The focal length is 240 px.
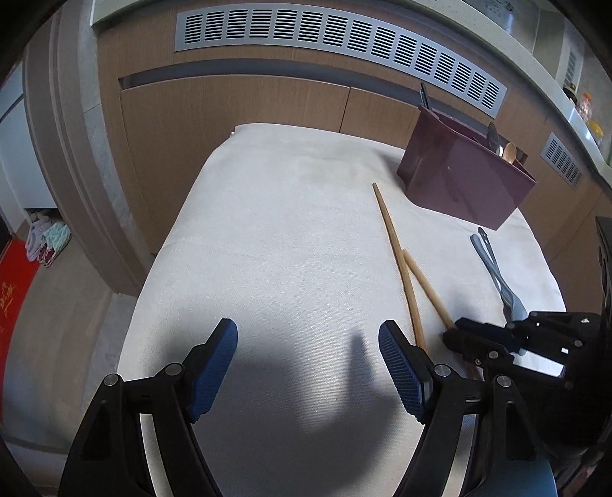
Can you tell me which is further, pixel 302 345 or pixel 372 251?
pixel 372 251

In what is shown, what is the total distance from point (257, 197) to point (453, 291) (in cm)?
20.3

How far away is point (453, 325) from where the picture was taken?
15.9cm

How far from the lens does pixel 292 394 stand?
0.388 feet

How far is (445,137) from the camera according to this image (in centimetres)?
18.2

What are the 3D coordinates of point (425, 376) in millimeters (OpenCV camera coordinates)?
(44, 44, 72)

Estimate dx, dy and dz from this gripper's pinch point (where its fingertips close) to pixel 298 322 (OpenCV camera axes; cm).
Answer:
(-0.5, 0.6, 1.7)

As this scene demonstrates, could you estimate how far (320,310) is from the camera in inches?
6.10

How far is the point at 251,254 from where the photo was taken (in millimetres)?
175

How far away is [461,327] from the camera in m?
0.148

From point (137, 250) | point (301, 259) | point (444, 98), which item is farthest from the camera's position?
point (137, 250)

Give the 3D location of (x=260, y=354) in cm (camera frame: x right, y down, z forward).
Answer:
(-2.8, 5.7, 13.1)

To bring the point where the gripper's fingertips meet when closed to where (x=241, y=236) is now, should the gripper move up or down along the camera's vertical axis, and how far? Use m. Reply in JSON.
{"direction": "up", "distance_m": 0.052}

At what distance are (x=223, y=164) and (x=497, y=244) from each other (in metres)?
0.369

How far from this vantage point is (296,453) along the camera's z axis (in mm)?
96

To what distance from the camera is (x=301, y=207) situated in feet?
0.709

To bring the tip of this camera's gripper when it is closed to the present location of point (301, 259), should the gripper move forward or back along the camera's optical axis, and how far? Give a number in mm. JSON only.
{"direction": "forward", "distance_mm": 49}

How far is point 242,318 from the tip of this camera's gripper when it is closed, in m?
0.043

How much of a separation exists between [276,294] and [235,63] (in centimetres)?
36.5

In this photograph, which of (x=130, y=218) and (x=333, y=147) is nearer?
(x=333, y=147)

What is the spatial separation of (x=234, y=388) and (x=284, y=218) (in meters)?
0.142

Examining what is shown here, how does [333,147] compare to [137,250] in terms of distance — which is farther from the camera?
[137,250]

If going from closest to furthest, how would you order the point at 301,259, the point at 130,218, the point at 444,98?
the point at 301,259
the point at 444,98
the point at 130,218

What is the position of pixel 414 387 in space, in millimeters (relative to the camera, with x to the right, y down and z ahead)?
(40, 47, 71)

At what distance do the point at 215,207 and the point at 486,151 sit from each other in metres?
0.283

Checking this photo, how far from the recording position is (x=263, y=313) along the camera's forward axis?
14.7 cm

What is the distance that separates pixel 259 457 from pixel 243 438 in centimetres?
1.4
